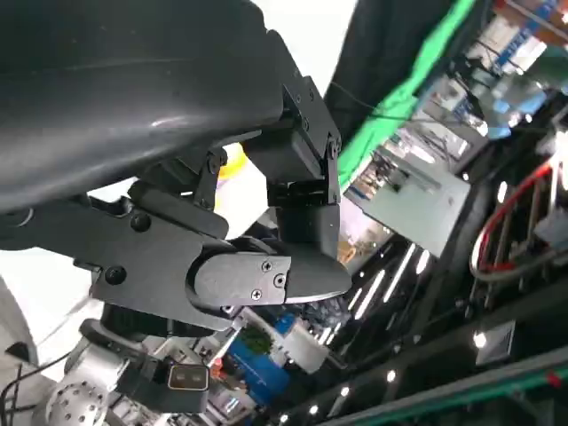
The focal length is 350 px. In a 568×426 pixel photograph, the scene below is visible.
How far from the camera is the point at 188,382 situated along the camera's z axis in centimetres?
40.3

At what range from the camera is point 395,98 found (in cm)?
84.2

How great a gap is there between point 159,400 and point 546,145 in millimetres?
5060

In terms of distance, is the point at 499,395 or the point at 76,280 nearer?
the point at 76,280

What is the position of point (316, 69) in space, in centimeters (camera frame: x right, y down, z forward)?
(4.3, -22.7, 54.4)

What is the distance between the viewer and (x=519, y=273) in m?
2.737

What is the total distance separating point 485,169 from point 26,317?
5430mm

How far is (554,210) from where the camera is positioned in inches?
108.54

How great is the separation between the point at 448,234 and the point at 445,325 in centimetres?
239.0

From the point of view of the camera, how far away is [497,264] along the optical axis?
3.154 meters

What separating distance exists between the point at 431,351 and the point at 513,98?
2471 mm

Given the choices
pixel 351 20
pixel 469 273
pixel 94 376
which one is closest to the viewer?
pixel 94 376

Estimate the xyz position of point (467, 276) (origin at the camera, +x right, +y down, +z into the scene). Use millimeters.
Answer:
(1849, 646, 3602)

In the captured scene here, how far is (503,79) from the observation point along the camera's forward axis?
3.474 ft

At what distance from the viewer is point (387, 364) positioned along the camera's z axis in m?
3.453

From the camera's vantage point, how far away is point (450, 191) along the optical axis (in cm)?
139.9

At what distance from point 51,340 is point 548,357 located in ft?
7.819

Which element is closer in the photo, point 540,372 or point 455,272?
point 540,372

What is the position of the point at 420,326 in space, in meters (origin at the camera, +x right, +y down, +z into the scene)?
(1.313, 1.121, 3.477)

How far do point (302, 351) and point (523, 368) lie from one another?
3141mm

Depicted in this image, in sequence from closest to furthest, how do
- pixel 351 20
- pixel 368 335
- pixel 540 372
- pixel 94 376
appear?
1. pixel 94 376
2. pixel 351 20
3. pixel 540 372
4. pixel 368 335

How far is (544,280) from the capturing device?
2.659 m
